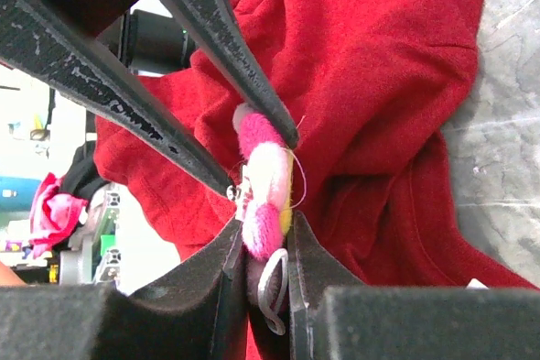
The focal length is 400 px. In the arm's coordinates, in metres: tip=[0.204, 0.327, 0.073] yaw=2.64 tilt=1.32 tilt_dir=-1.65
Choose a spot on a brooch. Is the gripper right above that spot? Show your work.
Brooch: pixel (266, 171)
Going straight down, the gripper lands at: (358, 223)
Offset right in the picture ≈ 0.041 m, after correcting for the viewing angle (in raw pixels, the point is left of the landing spot)
Offset up in the picture ≈ 0.008 m
Picture right, in the arm's axes = (cos(yaw), sin(yaw)) = (cos(2.64), sin(2.64)) = (-0.877, 0.481)
Picture up, in the arm's axes = (-sin(yaw), cos(yaw)) = (-0.481, -0.877)
Move = offset right × picture right + offset up × picture up = 0.041 × (-0.877, 0.481) + 0.008 × (-0.481, -0.877) = (-0.040, 0.013) m
New position = tip + move = (0.204, 0.327) + (-0.040, 0.013) = (0.164, 0.340) m
Distance to move = √((-0.040)² + 0.013²) = 0.042 m
Lined up (within 0.02 m)? 0.042 ≥ 0.02, so no
